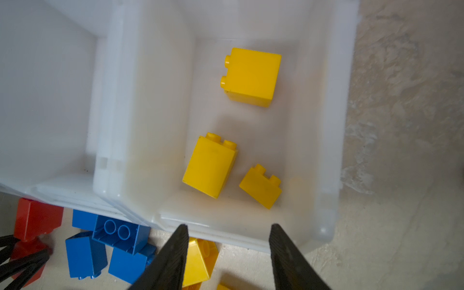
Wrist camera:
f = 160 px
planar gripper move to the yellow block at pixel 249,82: 1.7 centimeters to the right / 7.0 centimeters up
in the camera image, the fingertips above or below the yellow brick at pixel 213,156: below
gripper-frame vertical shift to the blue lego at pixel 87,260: 9.8 centimeters down
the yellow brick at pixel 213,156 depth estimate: 12.9 centimeters
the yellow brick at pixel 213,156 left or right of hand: left
